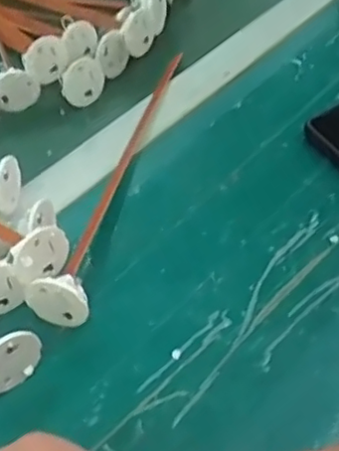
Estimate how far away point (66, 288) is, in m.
0.44
